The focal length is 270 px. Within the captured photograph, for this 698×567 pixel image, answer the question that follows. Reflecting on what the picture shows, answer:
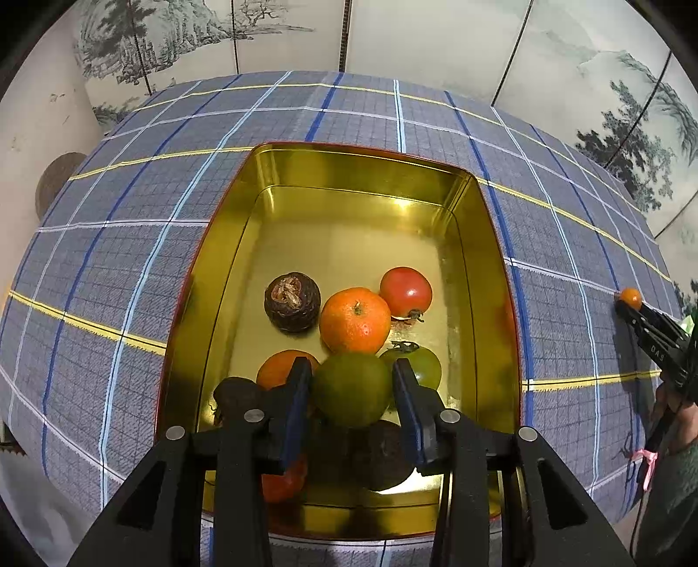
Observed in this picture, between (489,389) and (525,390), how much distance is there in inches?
2.03

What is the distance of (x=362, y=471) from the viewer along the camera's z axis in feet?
0.36

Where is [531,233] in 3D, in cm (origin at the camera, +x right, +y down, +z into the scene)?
(19.1, -6.4, 22.9)

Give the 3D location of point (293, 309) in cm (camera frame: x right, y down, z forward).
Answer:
(-3.2, 0.8, 14.8)

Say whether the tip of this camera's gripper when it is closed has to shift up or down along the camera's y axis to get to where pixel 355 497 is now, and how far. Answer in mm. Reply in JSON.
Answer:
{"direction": "down", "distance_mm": 83}

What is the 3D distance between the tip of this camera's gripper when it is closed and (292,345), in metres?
0.05

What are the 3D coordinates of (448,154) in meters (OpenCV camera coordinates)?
(0.118, -0.168, 0.272)

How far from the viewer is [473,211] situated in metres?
0.18

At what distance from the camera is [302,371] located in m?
0.10

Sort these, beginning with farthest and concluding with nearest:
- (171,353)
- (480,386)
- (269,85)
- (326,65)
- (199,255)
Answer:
1. (326,65)
2. (269,85)
3. (480,386)
4. (199,255)
5. (171,353)

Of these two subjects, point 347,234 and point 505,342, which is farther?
point 347,234

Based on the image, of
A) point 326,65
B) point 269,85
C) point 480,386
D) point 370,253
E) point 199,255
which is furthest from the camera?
point 326,65

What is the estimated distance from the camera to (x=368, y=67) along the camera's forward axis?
0.59m

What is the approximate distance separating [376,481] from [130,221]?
0.974 ft

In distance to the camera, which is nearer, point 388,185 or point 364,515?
point 364,515

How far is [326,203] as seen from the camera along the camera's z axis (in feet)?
0.70

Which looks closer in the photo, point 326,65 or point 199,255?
point 199,255

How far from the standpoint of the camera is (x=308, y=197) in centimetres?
21.2

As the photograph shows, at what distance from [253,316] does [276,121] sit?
0.846 ft

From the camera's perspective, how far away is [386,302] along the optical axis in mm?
158

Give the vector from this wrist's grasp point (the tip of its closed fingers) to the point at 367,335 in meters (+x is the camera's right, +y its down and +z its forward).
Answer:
(0.010, -0.014, 0.008)

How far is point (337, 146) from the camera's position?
17.8 centimetres

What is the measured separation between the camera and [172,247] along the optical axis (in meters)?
0.18

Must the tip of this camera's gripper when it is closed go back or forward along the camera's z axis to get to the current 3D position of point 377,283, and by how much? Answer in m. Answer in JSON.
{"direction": "forward", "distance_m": 0.055}

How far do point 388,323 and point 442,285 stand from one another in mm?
68

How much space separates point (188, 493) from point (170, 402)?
0.243ft

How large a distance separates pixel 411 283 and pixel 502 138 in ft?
1.20
